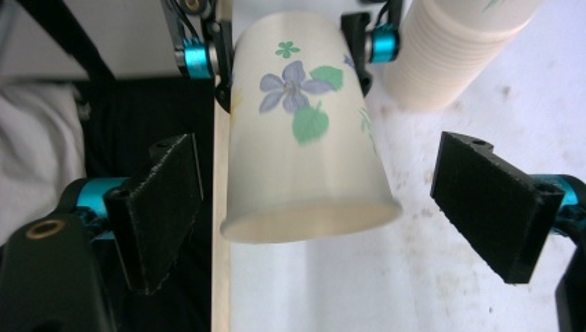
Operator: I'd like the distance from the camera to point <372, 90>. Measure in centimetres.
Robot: Point <372, 90> sits about 28.3 centimetres away.
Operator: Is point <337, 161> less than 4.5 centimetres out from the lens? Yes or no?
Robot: No
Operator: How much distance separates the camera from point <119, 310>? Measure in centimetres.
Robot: 32.7 centimetres from the camera.
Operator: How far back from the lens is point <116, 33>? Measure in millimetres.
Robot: Somewhere near 1058 millimetres.
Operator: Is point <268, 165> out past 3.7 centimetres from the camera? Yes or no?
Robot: Yes
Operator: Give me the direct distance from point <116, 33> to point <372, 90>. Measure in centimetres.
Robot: The distance is about 111.6 centimetres.
